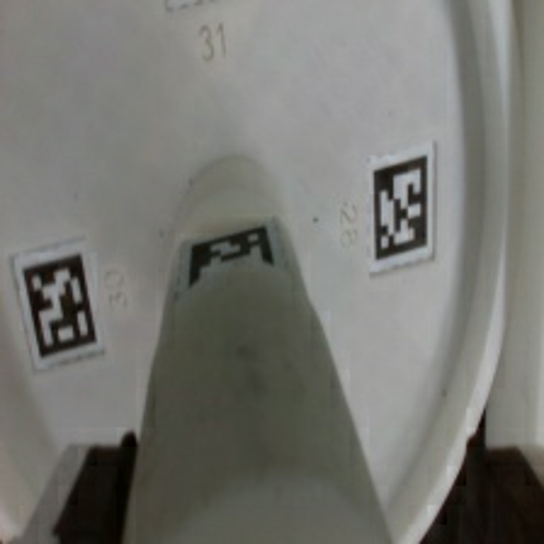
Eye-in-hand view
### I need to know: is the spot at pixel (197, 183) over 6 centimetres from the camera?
Yep.

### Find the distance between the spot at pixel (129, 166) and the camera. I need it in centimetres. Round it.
13 centimetres.

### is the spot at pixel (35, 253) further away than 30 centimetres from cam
Nope.

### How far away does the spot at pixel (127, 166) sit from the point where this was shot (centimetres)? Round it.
13 centimetres.

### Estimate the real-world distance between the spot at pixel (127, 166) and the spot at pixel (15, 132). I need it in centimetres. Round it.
3 centimetres.

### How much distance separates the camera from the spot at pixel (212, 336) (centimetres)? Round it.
7 centimetres.

